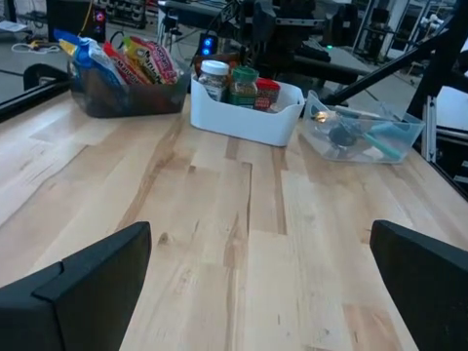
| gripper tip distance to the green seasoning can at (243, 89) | 44.5 cm |
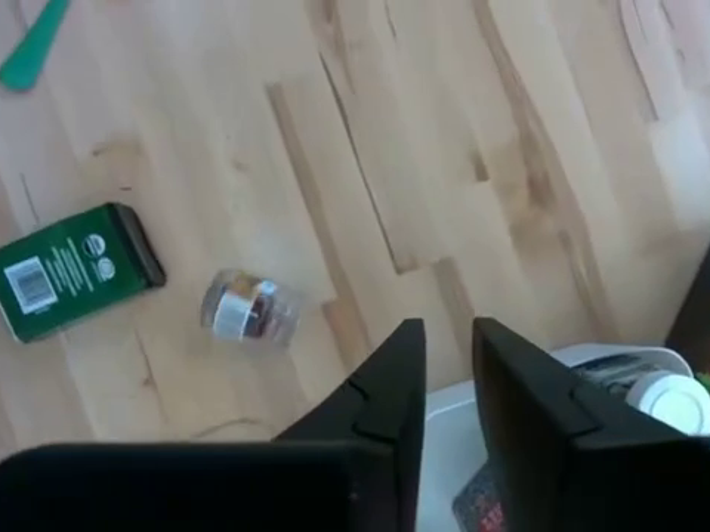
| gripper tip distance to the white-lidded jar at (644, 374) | 19.3 cm |
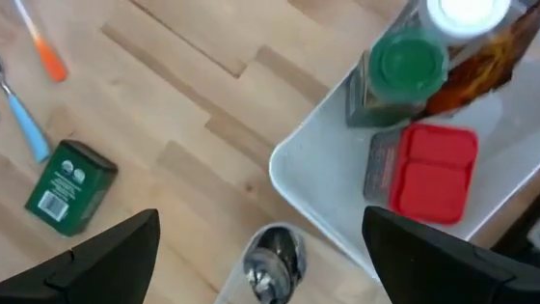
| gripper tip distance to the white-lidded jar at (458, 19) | 17.1 cm |
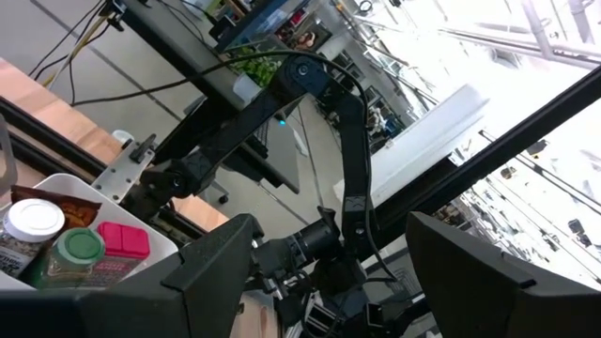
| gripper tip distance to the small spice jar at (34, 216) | 33.6 cm |
